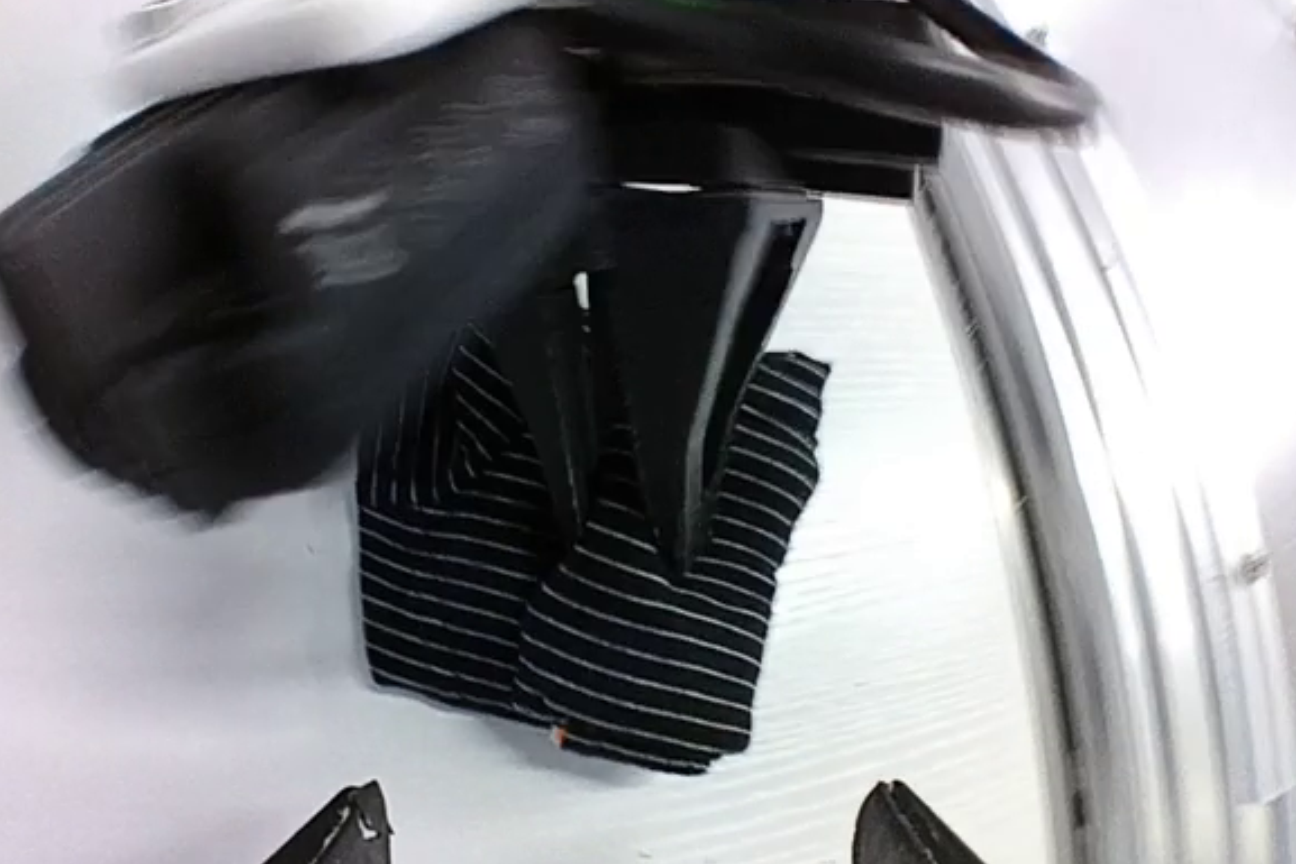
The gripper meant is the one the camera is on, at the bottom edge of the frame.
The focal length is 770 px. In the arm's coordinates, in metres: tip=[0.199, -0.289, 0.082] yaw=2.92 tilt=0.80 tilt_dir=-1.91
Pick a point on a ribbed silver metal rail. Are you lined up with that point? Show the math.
Ribbed silver metal rail: at (1094, 589)
Going straight down, the gripper lands at: (580, 778)
Gap right in the picture ≈ 0.153 m
Gap up in the picture ≈ 0.044 m
Picture right, in the arm's axes = (cos(yaw), sin(yaw)) = (cos(2.92), sin(2.92)) = (-0.976, 0.220)
Picture up, in the arm's axes = (-sin(yaw), cos(yaw)) = (-0.220, -0.976)
Move = gap right · picture right + gap up · picture up = 0.153 · (-0.976, 0.220) + 0.044 · (-0.220, -0.976) = (-0.159, -0.009) m
Target = tip + move = (0.199, -0.289) + (-0.159, -0.009) = (0.040, -0.298) m
Length of the move = √((-0.159)² + (-0.009)²) = 0.159 m
Lined up (within 0.02 m)? 0.159 ≥ 0.02, so no
